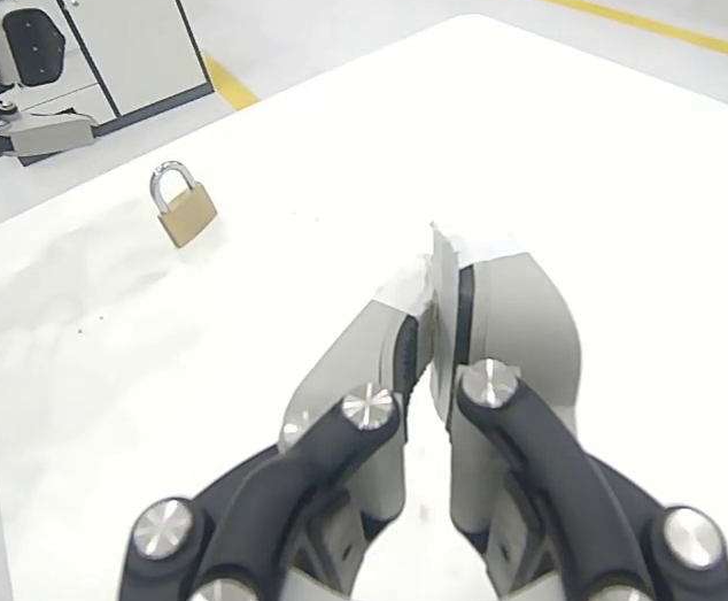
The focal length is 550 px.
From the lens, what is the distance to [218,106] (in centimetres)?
221.7

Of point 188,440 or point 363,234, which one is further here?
point 363,234

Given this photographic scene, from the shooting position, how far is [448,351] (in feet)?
0.36

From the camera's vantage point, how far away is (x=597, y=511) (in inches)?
2.77

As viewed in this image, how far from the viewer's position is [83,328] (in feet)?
1.34

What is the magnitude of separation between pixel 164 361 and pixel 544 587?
34.3 centimetres

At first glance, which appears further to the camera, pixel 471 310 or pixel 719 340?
pixel 719 340

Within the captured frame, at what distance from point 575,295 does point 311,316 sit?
0.17 m

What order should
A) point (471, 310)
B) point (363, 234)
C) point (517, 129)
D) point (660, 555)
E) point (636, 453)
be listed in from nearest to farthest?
point (660, 555) → point (471, 310) → point (636, 453) → point (363, 234) → point (517, 129)

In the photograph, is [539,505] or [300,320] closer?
[539,505]

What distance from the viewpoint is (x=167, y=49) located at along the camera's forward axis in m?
2.01

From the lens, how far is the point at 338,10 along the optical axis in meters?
2.77

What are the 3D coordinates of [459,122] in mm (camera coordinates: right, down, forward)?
(92, -165, 495)

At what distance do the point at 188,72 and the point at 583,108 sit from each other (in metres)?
1.98

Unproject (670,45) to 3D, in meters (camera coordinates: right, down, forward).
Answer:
(1.172, -0.967, 1.919)

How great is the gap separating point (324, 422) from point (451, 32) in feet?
2.12

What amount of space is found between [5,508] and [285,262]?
22.6cm

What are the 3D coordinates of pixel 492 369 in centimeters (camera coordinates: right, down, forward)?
(2.2, 1.2, 9.2)

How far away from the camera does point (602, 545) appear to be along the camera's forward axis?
6.7cm

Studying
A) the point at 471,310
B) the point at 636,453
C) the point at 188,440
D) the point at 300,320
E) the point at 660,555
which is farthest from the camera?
the point at 300,320

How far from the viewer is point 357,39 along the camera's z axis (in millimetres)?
2479

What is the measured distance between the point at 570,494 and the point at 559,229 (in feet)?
1.10

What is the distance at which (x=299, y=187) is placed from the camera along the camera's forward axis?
0.47 metres
